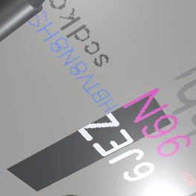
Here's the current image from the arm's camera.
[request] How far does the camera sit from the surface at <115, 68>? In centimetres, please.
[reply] From the viewpoint of this photo, the surface at <115, 68> is 12.4 centimetres away.
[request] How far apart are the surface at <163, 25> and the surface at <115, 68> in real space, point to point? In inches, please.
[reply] The vector from the surface at <163, 25> to the surface at <115, 68> has a length of 1.0 inches.
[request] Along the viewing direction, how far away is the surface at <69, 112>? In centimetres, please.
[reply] The distance from the camera to the surface at <69, 112> is 13.6 centimetres.
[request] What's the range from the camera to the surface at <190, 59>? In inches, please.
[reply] Along the camera's viewing axis, the surface at <190, 59> is 4.9 inches out.
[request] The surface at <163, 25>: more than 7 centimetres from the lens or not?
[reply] yep
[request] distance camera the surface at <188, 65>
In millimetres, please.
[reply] The z-distance from the camera to the surface at <188, 65> is 126 millimetres.
